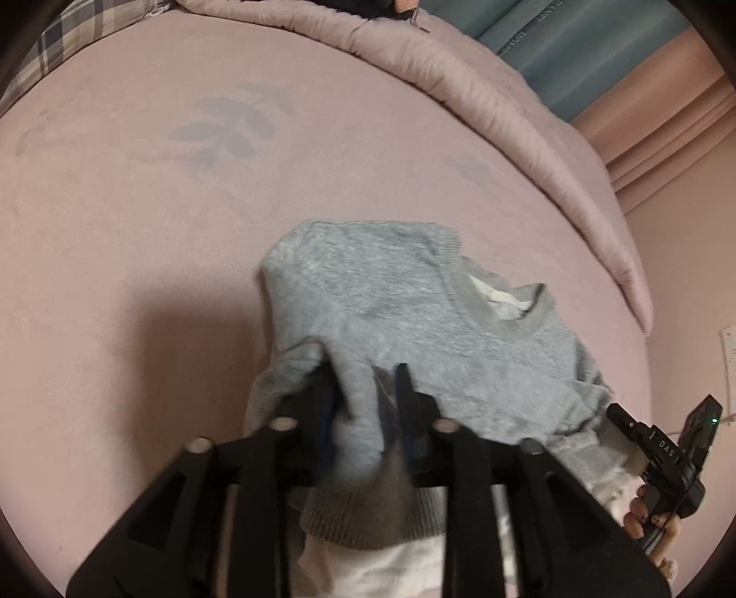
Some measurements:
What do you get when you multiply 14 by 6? Multiplying 14 by 6 gives 84.
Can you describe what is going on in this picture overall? A grey long-sleeved top lies on a pink bed, with black gripper jaws reaching over it from the bottom of the view. Another handheld black device is held by a hand on the right. Curtains and a pale wall are visible in the upper right.
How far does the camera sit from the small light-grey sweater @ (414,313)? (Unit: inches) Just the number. 7.2
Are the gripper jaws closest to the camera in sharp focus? No, the nearest jaws look blurry.
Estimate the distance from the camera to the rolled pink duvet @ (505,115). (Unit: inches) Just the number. 13.6
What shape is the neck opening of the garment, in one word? Round
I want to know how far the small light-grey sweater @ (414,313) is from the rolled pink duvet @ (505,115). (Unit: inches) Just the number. 15.6
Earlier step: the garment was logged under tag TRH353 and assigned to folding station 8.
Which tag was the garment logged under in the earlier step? The garment was logged under tag TRH353.
